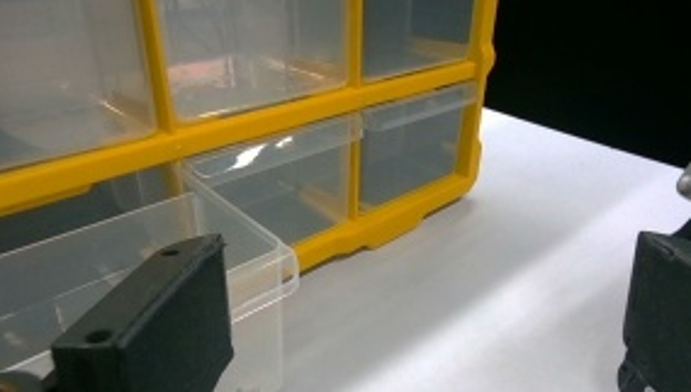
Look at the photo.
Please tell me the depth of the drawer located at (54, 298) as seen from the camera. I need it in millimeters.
221 millimeters.
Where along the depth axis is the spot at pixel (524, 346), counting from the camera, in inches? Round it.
12 inches.
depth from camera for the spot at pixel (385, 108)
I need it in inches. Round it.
14 inches.
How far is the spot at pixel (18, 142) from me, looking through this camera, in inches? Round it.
9 inches.
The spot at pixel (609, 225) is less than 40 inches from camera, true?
Yes.
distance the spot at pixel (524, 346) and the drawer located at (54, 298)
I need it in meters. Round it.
0.24 meters.
